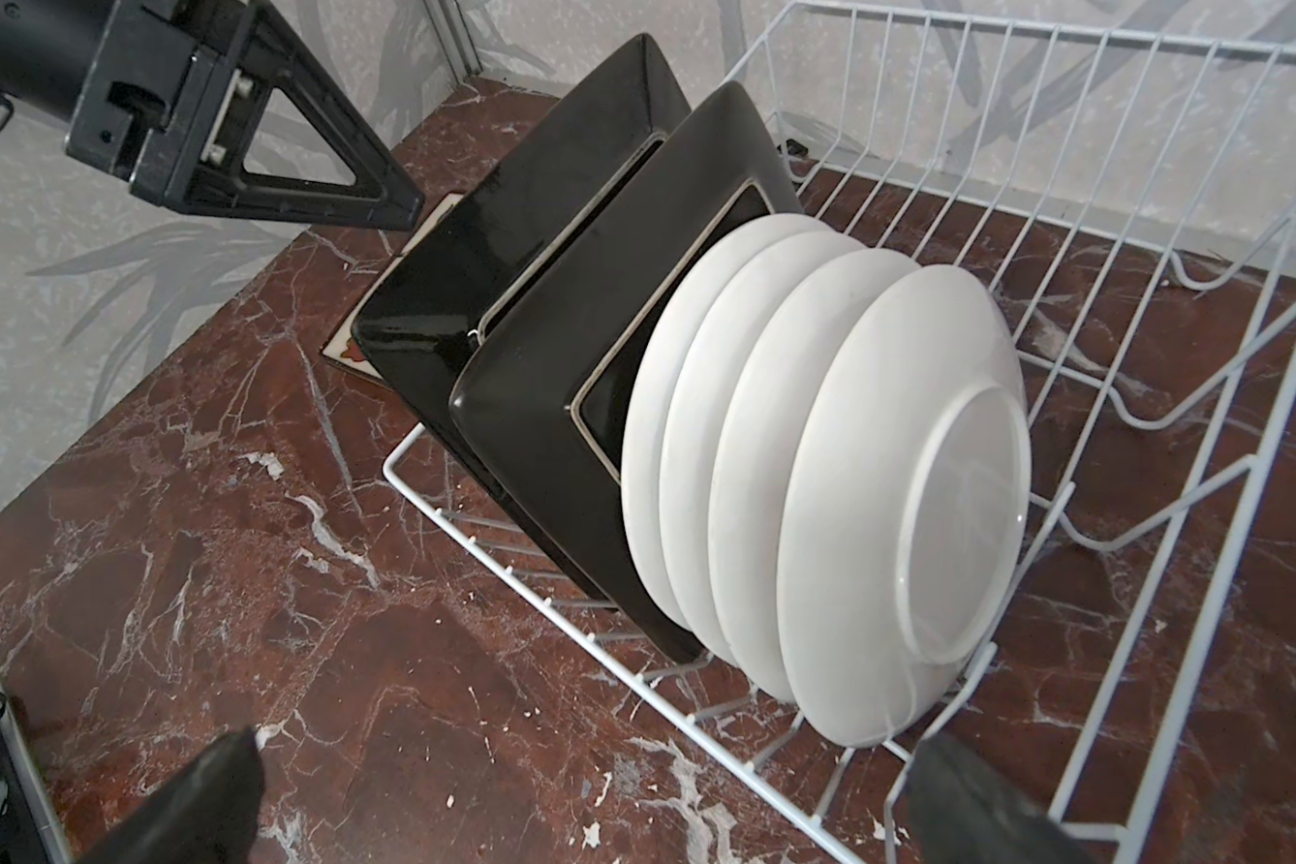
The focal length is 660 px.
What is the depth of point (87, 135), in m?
0.193
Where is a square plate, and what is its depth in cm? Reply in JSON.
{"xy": [543, 386], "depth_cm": 25.4}
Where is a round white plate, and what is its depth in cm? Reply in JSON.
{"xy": [802, 338], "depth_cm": 25.2}
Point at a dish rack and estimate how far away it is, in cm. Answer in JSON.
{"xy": [1054, 156], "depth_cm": 47.9}
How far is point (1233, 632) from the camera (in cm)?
31.4
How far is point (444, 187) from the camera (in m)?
0.697
